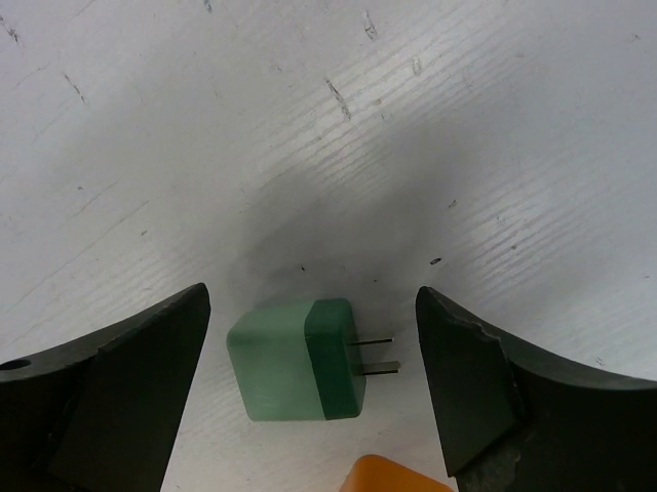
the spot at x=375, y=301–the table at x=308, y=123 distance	7 centimetres.
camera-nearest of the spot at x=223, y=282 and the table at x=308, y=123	The table at x=308, y=123.
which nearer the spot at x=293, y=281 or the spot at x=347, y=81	The spot at x=347, y=81.
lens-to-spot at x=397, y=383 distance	17 centimetres.
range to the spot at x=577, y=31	12 centimetres.
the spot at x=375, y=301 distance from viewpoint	16 centimetres.
